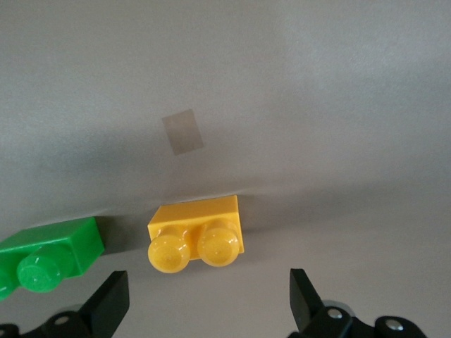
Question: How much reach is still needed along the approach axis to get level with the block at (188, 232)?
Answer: Roughly 21 millimetres ahead of the tips.

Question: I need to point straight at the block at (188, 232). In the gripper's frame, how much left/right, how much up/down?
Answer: Go 16 millimetres to the left and 20 millimetres up.

